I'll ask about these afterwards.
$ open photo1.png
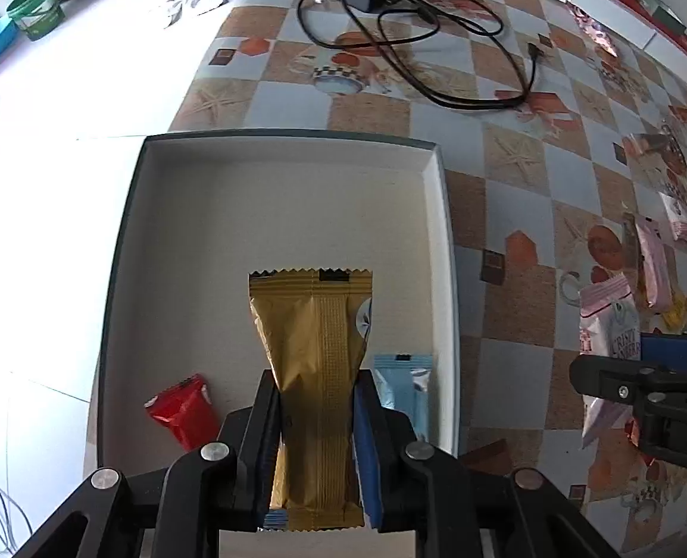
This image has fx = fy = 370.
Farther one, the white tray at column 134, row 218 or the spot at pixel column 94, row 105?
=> The spot at pixel column 94, row 105
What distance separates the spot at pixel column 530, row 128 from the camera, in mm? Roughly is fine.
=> 301 millimetres
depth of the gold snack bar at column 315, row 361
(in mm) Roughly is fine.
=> 112 millimetres
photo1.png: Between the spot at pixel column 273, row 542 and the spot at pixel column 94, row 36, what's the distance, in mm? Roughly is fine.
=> 1793 millimetres
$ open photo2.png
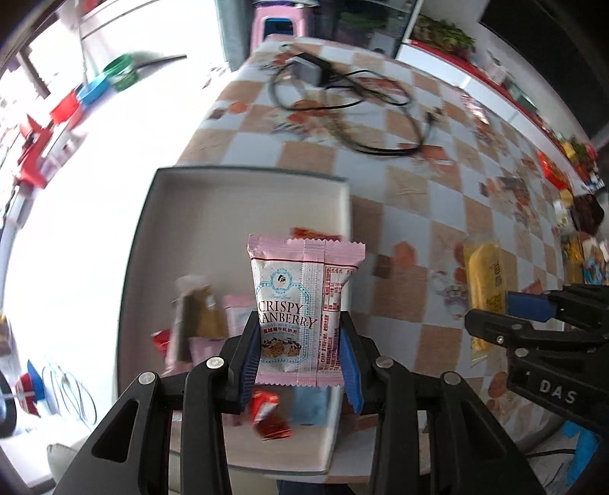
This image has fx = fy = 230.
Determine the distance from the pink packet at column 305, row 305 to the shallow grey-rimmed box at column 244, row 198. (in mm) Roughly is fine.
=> 174 millimetres
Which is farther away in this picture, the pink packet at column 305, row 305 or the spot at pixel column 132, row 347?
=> The spot at pixel column 132, row 347
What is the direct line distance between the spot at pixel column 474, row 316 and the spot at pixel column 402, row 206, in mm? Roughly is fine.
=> 171 millimetres
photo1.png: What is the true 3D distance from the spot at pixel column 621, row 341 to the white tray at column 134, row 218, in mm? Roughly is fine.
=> 297 millimetres
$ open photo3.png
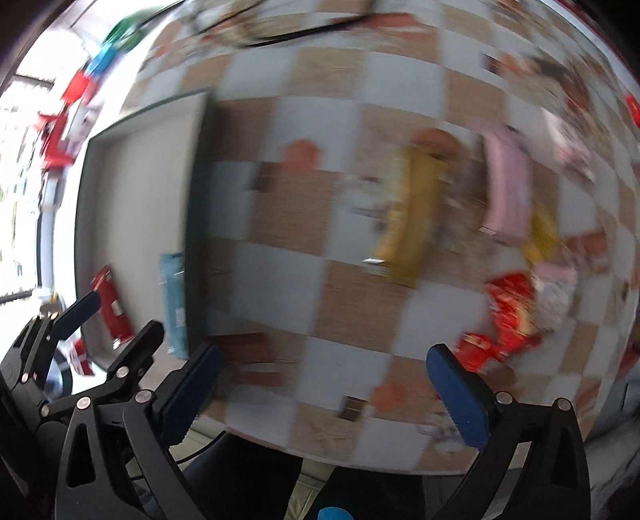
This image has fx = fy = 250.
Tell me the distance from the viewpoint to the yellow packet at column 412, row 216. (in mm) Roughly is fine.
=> 144 millimetres
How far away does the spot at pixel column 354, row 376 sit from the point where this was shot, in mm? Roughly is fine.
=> 181 millimetres
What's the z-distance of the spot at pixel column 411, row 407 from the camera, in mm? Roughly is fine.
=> 177 millimetres
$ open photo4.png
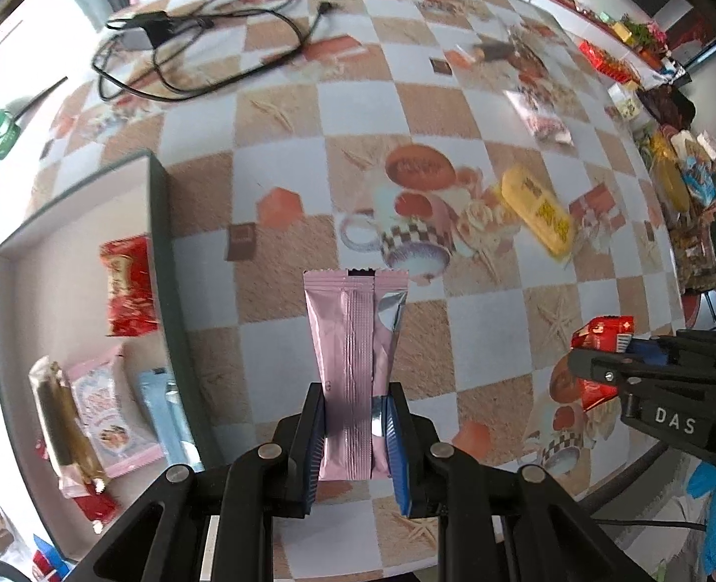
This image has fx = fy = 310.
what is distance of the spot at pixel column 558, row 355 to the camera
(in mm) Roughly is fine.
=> 204 millimetres
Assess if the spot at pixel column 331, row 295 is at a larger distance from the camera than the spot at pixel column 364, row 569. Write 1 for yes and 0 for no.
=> 0
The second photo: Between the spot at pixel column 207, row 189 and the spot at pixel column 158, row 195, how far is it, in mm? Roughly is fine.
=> 59 millimetres
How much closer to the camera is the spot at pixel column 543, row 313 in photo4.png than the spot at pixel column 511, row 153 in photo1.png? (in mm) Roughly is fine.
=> 81 millimetres
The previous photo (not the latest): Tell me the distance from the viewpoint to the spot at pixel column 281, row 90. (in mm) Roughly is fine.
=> 160 millimetres
